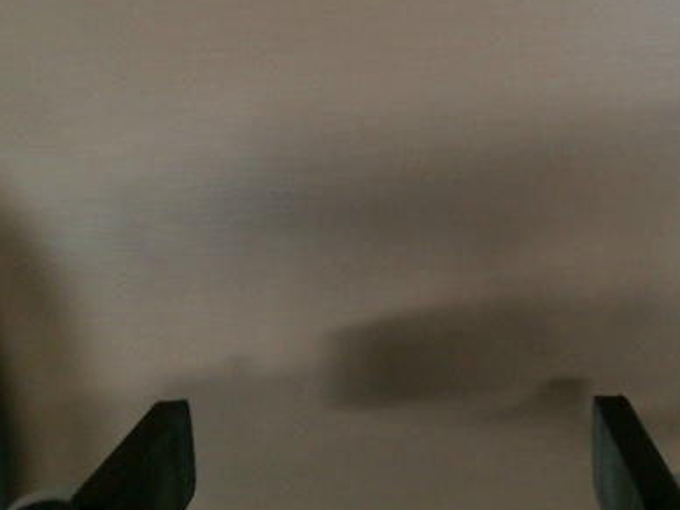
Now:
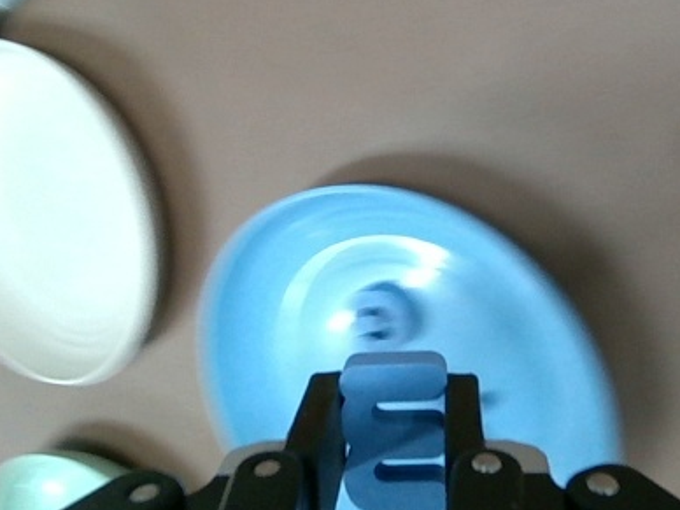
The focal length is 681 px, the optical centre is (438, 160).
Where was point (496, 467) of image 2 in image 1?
on the gripper
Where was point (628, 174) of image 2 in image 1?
[233, 243]
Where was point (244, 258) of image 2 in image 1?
out of view
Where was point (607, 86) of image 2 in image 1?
[232, 116]
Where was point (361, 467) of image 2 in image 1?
moved
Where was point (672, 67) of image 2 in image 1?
[316, 114]
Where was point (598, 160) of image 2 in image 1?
[200, 214]
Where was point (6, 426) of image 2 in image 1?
out of view
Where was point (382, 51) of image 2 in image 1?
out of view
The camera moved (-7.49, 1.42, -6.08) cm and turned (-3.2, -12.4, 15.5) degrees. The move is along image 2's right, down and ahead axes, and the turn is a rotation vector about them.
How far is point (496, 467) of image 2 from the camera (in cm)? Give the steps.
Same point in image 1: it moves with the camera, so can't triangulate
Estimated depth ≈ 11.5 cm
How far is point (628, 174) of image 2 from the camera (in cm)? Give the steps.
Same point in image 1: (233, 243)
Lens distortion: small
Corrected for the turn = (233, 243) rotated by (3.2, 12.4, -15.5) degrees = (408, 233)
Parallax in x = 408 − 628 = -220 px
Pixels from centre = 408 − 438 = -30 px
Depth = (focal length × move right − pixels from centre × move ahead) / parallax = (681 × (-7.49) − (-30) × (-6.08)) / (-220) = (-5100.69 − 182.4) / (-220) = -5283.09 / (-220) = 24.0 cm
